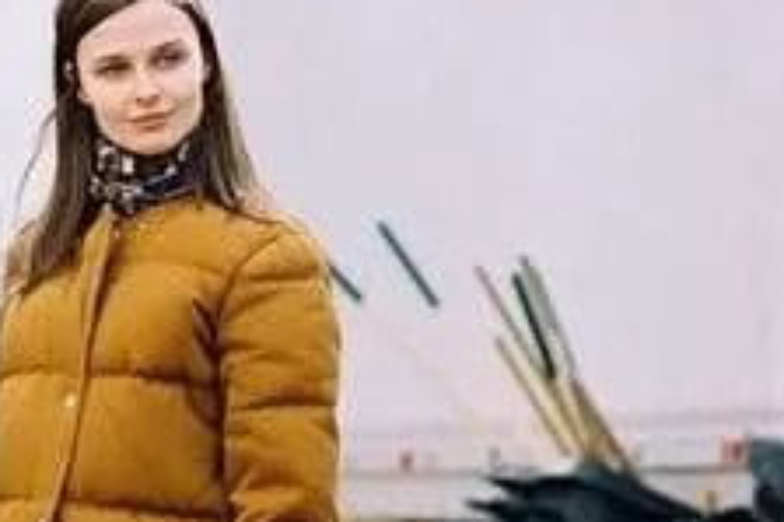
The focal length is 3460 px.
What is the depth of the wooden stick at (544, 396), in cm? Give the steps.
Edge pixels: (501, 317), (579, 447)
Physical size ≈ 44.5 cm
Apparent size = √((579 − 501)² + (447 − 317)²) = 152 px
Distance = focal length × physical size ÷ apparent size = 3460 × 44.5 ÷ 152 = 1013.0 cm
